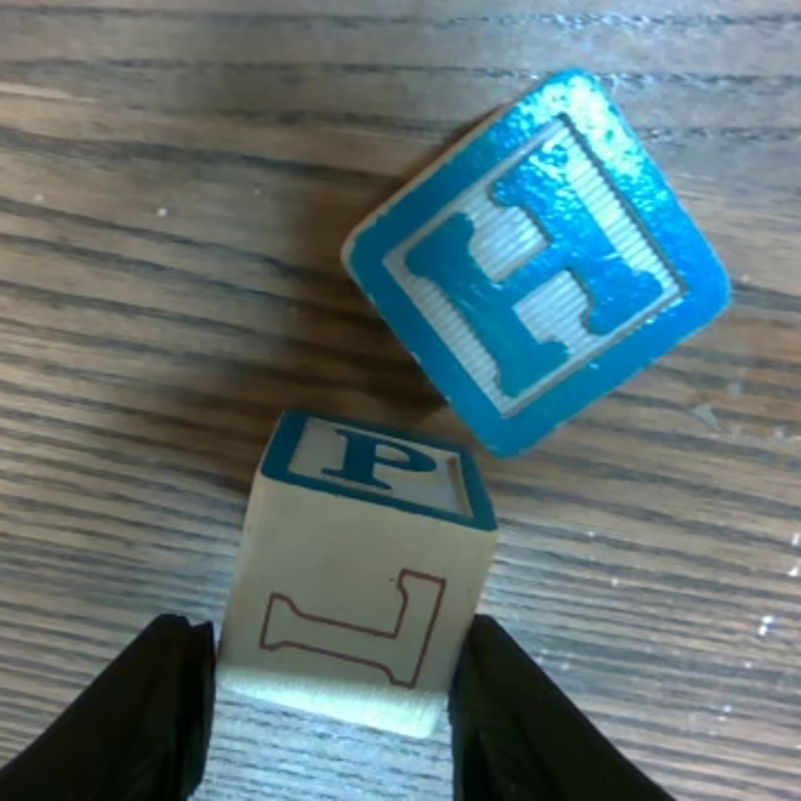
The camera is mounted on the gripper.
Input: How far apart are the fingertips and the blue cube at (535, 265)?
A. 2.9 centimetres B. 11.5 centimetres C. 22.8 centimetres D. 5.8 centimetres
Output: D. 5.8 centimetres
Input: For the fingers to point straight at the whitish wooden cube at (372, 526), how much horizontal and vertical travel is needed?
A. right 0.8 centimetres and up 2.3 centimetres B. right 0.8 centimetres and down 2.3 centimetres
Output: A. right 0.8 centimetres and up 2.3 centimetres
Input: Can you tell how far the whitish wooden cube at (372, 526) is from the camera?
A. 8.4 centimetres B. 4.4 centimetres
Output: A. 8.4 centimetres
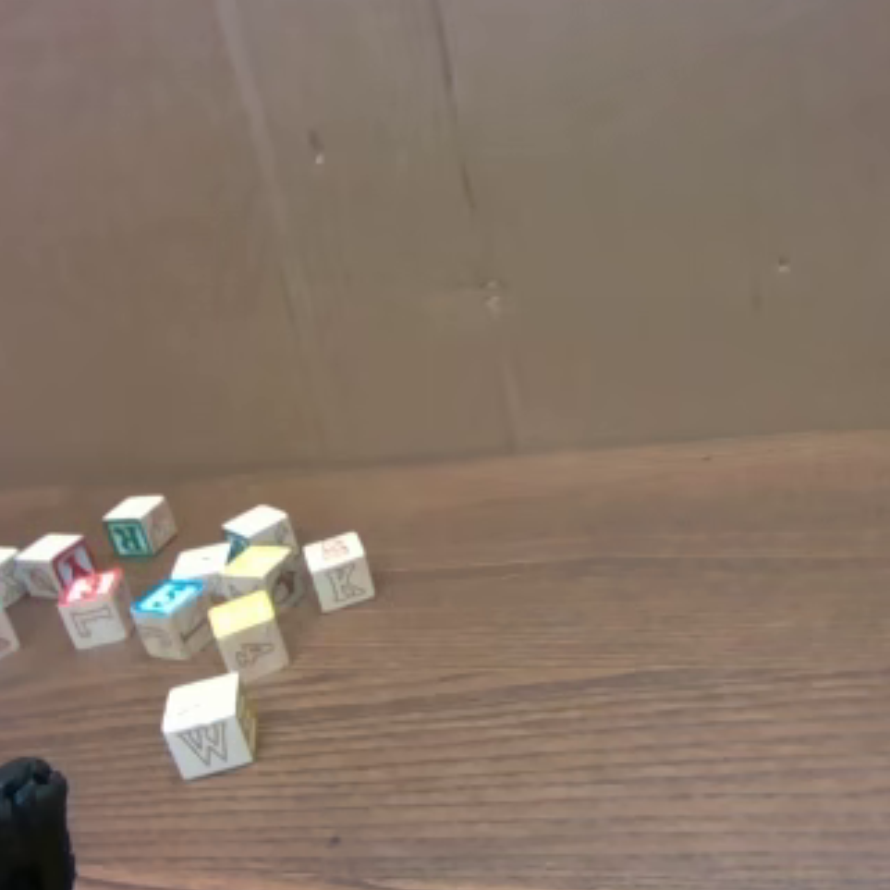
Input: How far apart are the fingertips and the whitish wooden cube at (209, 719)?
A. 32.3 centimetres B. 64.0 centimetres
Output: A. 32.3 centimetres
